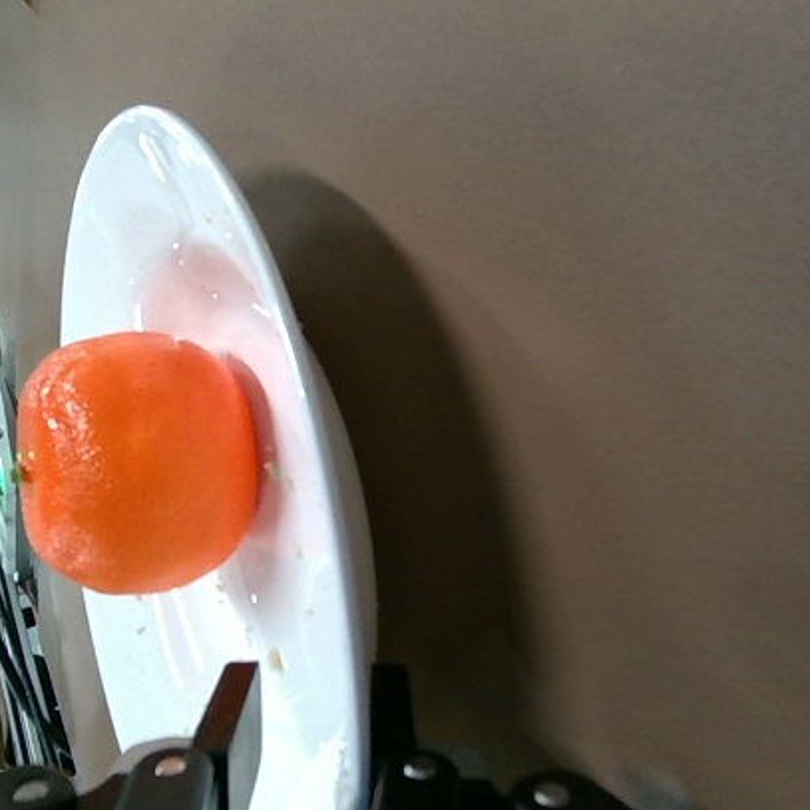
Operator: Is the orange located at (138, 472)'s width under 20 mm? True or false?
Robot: False
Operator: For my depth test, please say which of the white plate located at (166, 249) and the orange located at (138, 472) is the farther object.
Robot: The white plate
